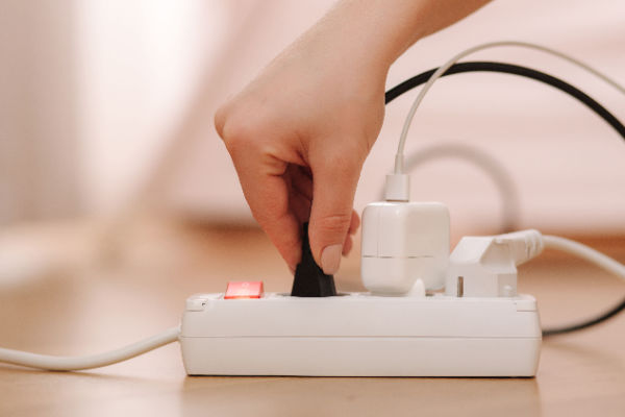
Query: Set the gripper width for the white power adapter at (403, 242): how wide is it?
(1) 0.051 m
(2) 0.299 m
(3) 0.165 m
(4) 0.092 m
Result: (1)
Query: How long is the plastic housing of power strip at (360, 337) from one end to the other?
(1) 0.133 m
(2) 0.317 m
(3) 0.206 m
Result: (3)
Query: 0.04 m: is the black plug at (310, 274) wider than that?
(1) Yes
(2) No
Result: (2)
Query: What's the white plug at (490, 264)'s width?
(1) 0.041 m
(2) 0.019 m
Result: (1)
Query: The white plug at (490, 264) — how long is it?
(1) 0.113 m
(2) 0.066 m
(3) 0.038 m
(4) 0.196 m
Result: (2)
